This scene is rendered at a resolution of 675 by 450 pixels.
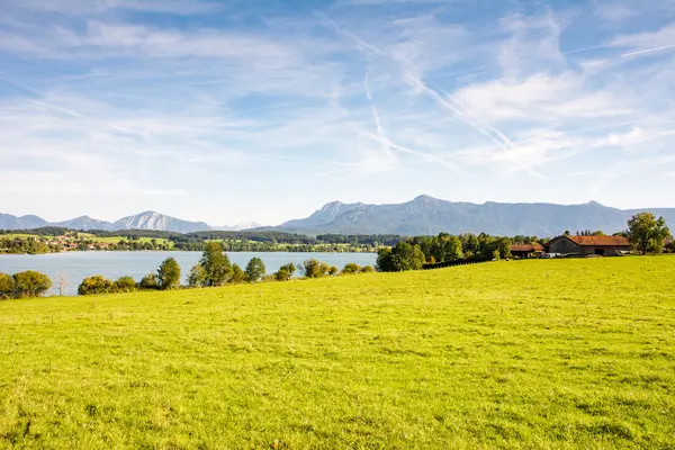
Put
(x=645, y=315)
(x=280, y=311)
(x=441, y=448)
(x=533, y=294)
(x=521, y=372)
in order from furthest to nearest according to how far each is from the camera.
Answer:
(x=533, y=294) → (x=280, y=311) → (x=645, y=315) → (x=521, y=372) → (x=441, y=448)

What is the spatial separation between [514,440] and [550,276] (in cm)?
4894

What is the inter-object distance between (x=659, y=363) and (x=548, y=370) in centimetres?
397

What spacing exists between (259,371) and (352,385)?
365 centimetres

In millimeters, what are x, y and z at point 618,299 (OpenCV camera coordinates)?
(20022, 5337, 30031)

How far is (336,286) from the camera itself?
5181 cm

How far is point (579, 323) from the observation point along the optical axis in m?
21.9

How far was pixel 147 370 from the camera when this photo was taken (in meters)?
15.3

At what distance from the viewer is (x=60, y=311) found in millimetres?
35344

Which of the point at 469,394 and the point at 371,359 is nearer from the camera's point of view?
the point at 469,394

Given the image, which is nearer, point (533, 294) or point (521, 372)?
point (521, 372)

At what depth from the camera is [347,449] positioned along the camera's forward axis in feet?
31.7

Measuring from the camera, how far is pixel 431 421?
428 inches

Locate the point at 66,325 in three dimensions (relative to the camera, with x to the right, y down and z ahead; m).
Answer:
(-16.38, 6.09, 25.48)

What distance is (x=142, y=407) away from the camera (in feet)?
39.0

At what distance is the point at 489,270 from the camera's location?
6881 centimetres

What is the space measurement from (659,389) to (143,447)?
565 inches

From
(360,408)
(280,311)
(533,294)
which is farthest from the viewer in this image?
(533,294)

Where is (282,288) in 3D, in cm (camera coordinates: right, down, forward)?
(-677, 788, 5222)

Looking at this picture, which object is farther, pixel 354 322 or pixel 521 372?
pixel 354 322

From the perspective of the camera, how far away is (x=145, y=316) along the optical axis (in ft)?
95.2

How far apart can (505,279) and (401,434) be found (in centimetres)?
4525

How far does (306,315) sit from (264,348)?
889 cm
